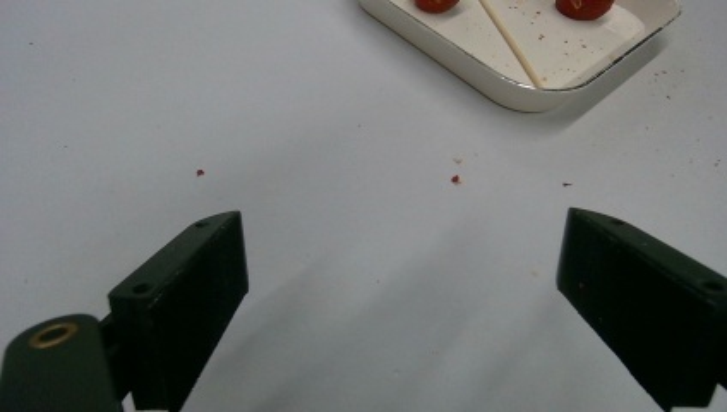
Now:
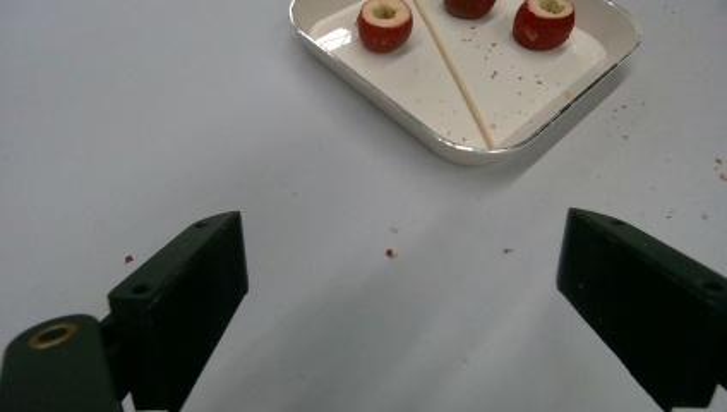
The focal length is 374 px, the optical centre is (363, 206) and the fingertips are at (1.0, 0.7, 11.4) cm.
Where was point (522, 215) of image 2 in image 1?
[576, 156]
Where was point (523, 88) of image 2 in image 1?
[569, 50]
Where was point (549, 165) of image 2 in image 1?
[598, 116]
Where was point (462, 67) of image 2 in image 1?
[511, 30]
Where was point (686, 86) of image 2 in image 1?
[722, 58]
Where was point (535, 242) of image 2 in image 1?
[591, 179]
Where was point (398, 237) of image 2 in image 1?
[462, 168]
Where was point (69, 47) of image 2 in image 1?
out of view
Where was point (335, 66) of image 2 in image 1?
[392, 16]
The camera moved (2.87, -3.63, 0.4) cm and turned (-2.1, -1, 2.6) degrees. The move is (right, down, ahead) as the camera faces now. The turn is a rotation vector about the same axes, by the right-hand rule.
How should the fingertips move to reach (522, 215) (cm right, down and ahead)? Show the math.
Same point in image 1: (576, 156)
Lens distortion: small
Without the rotation = (576, 156) rotated by (2.1, 1, -2.6) degrees = (583, 131)
Disparity in y = 131 - 215 = -84 px
Pixels from centre = 131 - 206 = -75 px
Depth = (focal length × move down - pixels from centre × move ahead) / disparity = (374 × (-3.63) - (-75) × 0.4) / (-84) = (-1357.62 - (-30)) / (-84) = -1327.62 / (-84) = 15.8 cm
Right of the camera = (x - centre x) × depth / focal length = (522 - 363) × 15.8 / 374 = 6.7 cm
Down from the camera = (y - centre y) × depth / focal length = (215 - 206) × 15.8 / 374 = 0.4 cm
From the fingertips = (right, down, depth) - fingertips = (6.7, 0.4, 15.8) - (1.0, 0.7, 11.4) = (5.7, -0.3, 4.4) cm
Between the fingers? no
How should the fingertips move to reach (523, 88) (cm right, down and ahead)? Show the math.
Same point in image 1: (569, 50)
Lens distortion: small
Without the rotation = (569, 50) rotated by (2.1, 1, -2.6) degrees = (573, 22)
Disparity in y = 22 - 88 = -66 px
Pixels from centre = 22 - 206 = -184 px
Depth = (focal length × move down - pixels from centre × move ahead) / disparity = (374 × (-3.63) - (-184) × 0.4) / (-66) = (-1357.62 - (-73.6)) / (-66) = -1284.02 / (-66) = 19.5 cm
Right of the camera = (x - centre x) × depth / focal length = (523 - 363) × 19.5 / 374 = 8.3 cm
Down from the camera = (y - centre y) × depth / focal length = (88 - 206) × 19.5 / 374 = -6.2 cm
From the fingertips = (right, down, depth) - fingertips = (8.3, -6.2, 19.5) - (1.0, 0.7, 11.4) = (7.3, -6.9, 8.1) cm
Between the fingers? no
